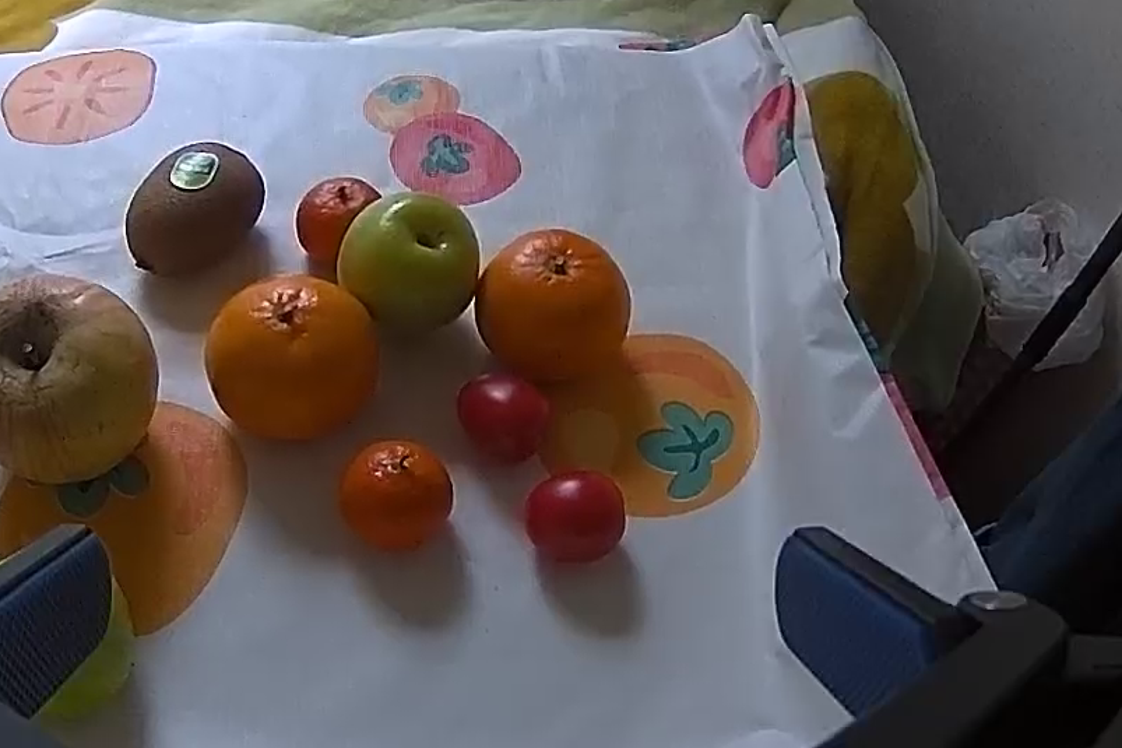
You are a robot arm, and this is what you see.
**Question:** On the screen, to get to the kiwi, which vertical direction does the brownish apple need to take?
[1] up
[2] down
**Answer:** 1

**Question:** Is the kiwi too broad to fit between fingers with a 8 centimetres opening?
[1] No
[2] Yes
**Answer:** 1

